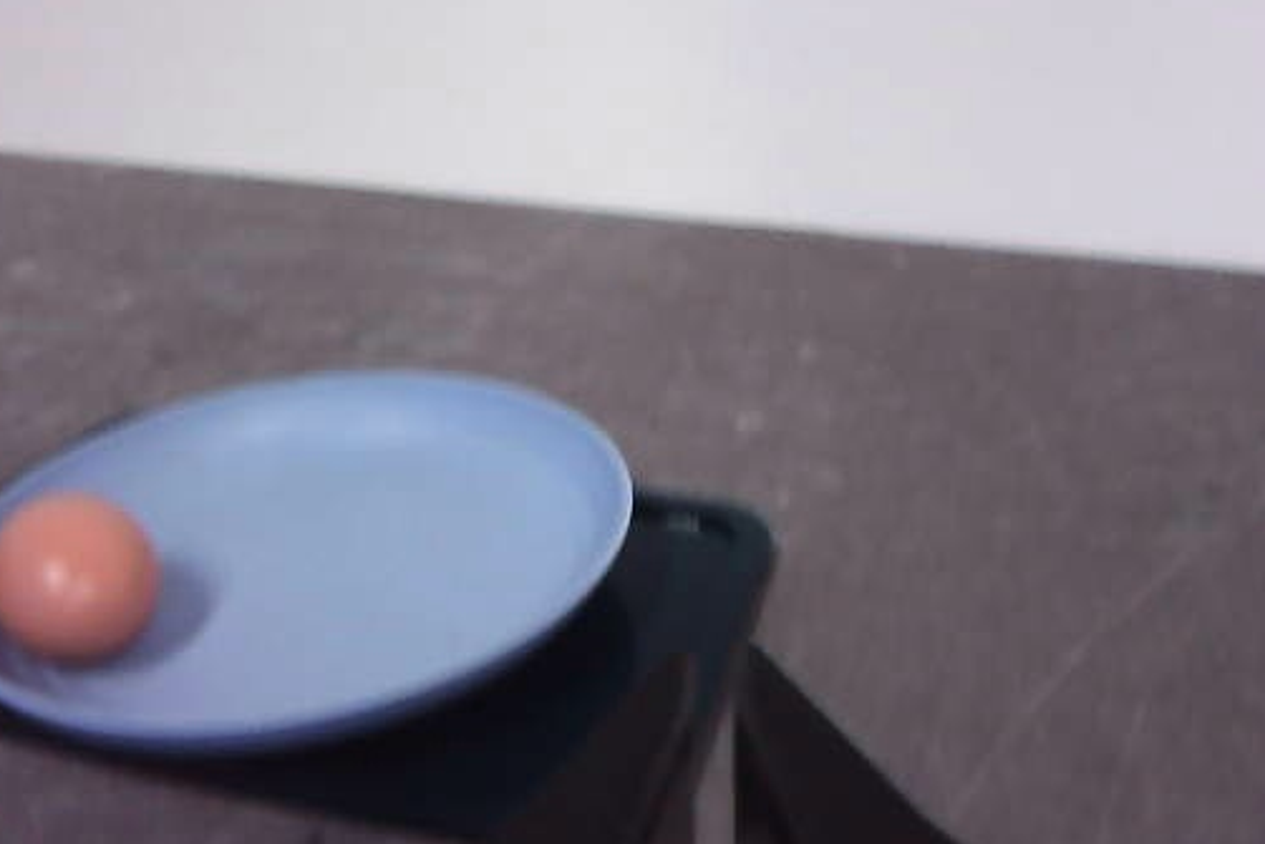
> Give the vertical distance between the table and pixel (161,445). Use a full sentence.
Pixel (161,445) is 24 mm above the table.
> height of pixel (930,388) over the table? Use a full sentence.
Pixel (930,388) is 0 mm above the table.
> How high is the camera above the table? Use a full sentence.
The lens's height over the table is 226 mm.
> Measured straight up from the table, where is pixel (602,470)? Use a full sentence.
Measured up from the table, pixel (602,470) is at 32 mm.
